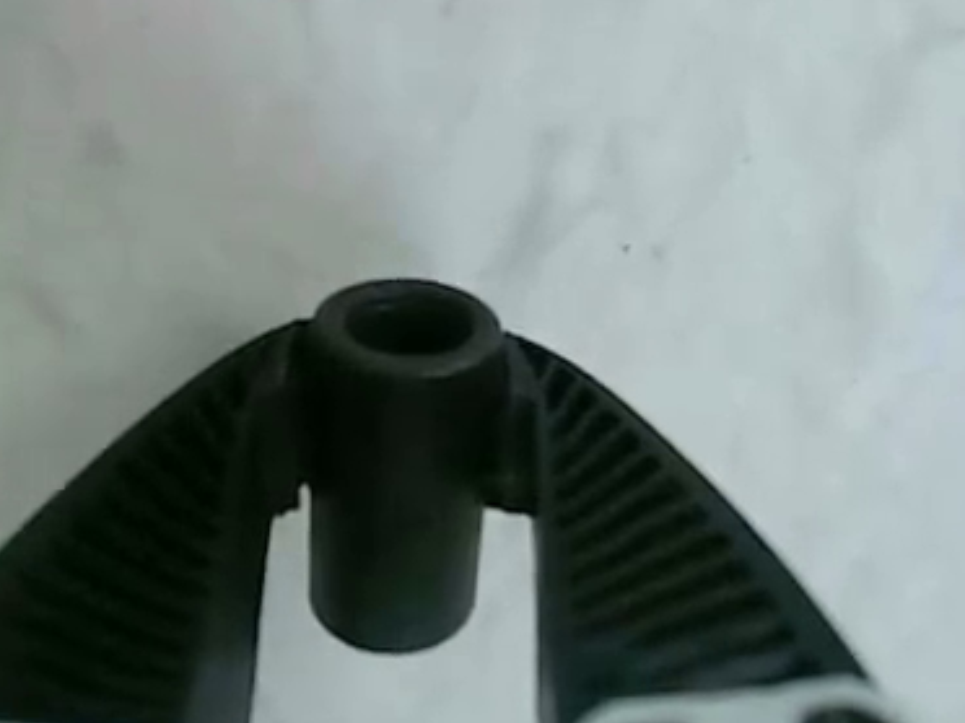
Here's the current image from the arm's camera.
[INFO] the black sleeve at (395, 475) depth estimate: 0.12 m
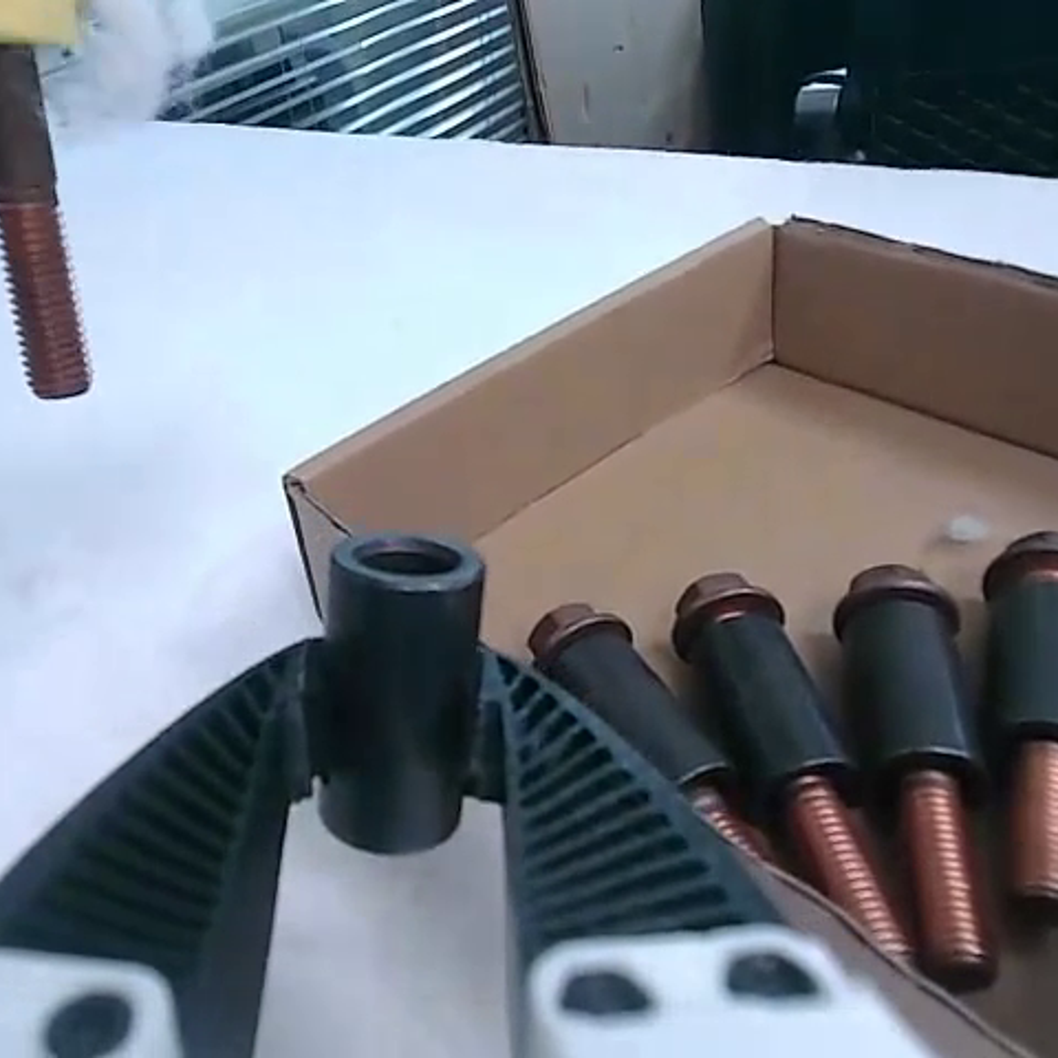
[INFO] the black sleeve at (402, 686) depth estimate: 0.12 m
